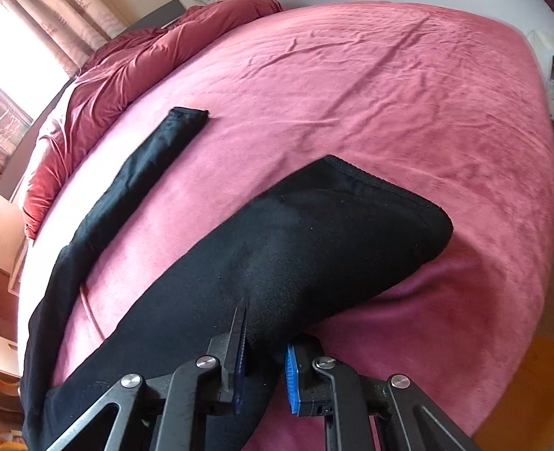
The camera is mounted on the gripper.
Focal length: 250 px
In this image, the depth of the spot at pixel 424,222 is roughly 5.5 inches.
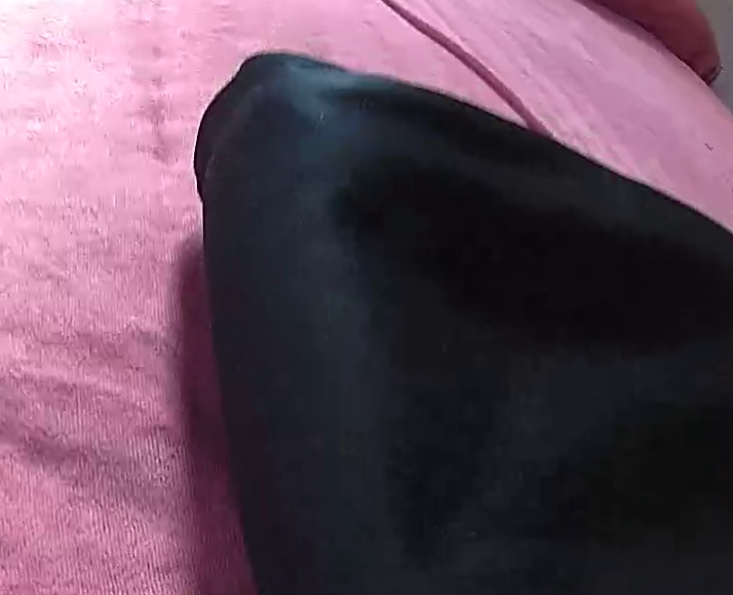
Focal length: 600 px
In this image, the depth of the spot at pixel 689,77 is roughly 44.9 inches.
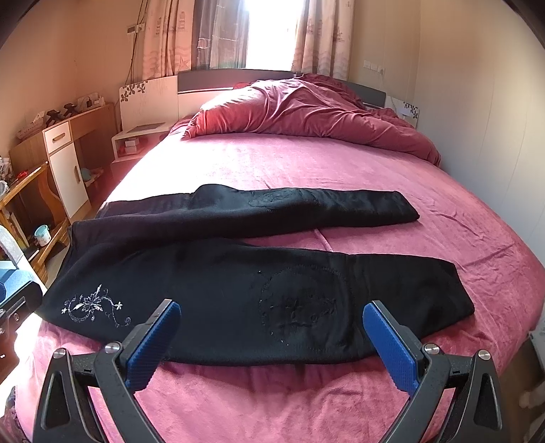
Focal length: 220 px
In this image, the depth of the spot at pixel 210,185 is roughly 20.2 inches.
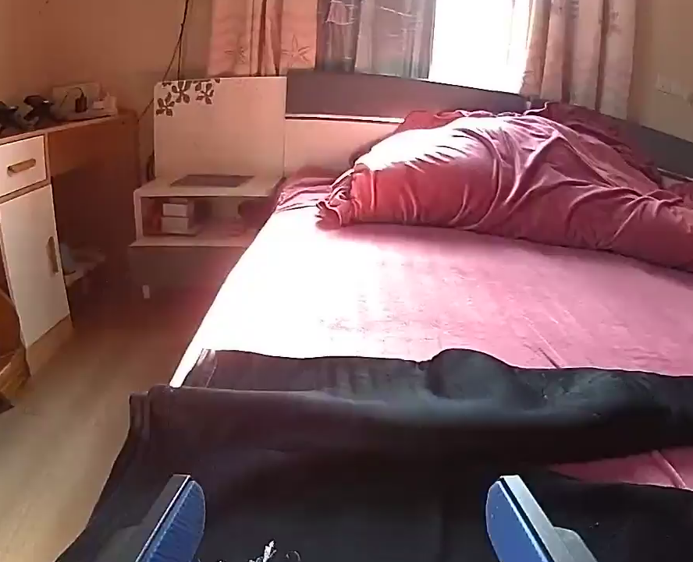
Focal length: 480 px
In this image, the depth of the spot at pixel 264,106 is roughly 74.3 inches.
